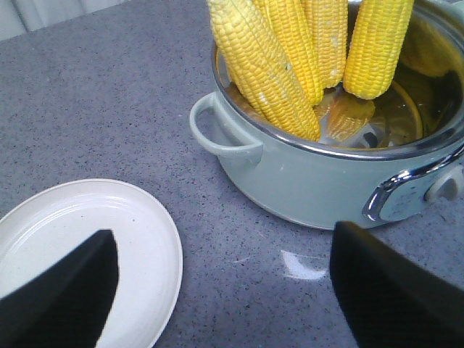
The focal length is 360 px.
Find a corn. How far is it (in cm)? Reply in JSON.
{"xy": [382, 21], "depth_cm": 34.3}
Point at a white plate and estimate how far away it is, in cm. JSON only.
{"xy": [55, 220], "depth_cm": 36.9}
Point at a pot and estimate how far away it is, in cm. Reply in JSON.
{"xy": [315, 184], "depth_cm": 28.8}
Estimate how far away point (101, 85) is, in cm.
50.9
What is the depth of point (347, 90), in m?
0.400
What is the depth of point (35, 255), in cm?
35.0
